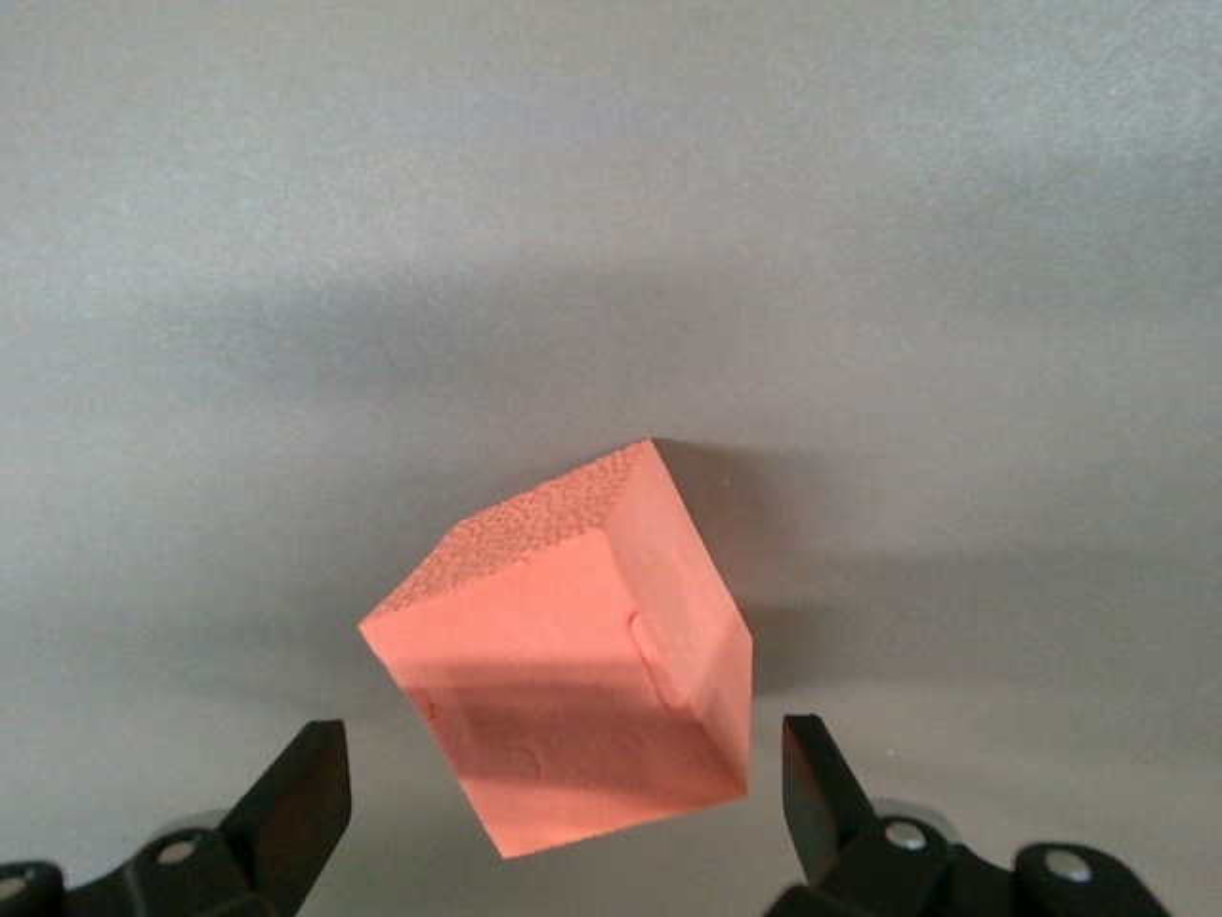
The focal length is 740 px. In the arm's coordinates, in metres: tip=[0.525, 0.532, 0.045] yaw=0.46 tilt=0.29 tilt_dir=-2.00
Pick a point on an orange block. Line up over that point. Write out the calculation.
Orange block: pixel (566, 640)
Going straight down, the gripper lands at: (567, 730)
Gap right in the picture ≈ 0.008 m
Gap up in the picture ≈ 0.036 m
Picture right, in the arm's axes = (cos(yaw), sin(yaw)) = (cos(0.46), sin(0.46)) = (0.896, 0.444)
Picture up, in the arm's axes = (-sin(yaw), cos(yaw)) = (-0.444, 0.896)
Move = gap right × picture right + gap up × picture up = 0.008 × (0.896, 0.444) + 0.036 × (-0.444, 0.896) = (-0.009, 0.036) m
Goal = tip + move = (0.525, 0.532) + (-0.009, 0.036) = (0.516, 0.568) m
Length of the move = √((-0.009)² + 0.036²) = 0.037 m
Lined up before the move (within 0.02 m)? 0.037 ≥ 0.02, so no
